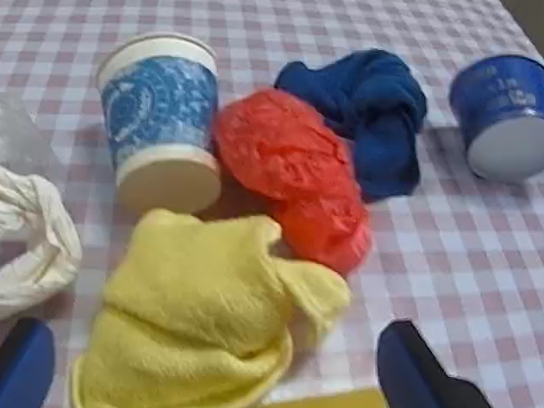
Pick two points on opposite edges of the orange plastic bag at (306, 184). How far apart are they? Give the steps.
Actual size ~ 9.7 cm
Edge pixels: (236, 100), (366, 255)
Size in pixels = sqrt((366 - 236)**2 + (255 - 100)**2) = 202 px
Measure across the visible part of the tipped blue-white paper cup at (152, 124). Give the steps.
Actual size ~ 5.5 cm
Edge pixels: (104, 126), (213, 122)
Size in pixels = sqrt((213 - 104)**2 + (126 - 122)**2) = 109 px
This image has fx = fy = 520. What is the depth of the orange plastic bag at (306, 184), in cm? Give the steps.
Distance = focal length * actual size / size in pixels = 520 * 9.7 / 202 = 25.0 cm
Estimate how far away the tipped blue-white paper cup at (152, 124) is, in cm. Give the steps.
Distance = focal length * actual size / size in pixels = 520 * 5.5 / 109 = 26.2 cm
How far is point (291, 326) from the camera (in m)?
0.207
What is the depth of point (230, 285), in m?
0.196
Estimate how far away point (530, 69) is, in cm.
27.8
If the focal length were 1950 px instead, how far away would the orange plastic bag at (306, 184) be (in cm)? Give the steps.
Distance = focal length * actual size / size in pixels = 1950 * 9.7 / 202 = 93.6 cm
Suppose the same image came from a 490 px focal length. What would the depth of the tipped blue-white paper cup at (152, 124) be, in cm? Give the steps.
Distance = focal length * actual size / size in pixels = 490 * 5.5 / 109 = 24.7 cm
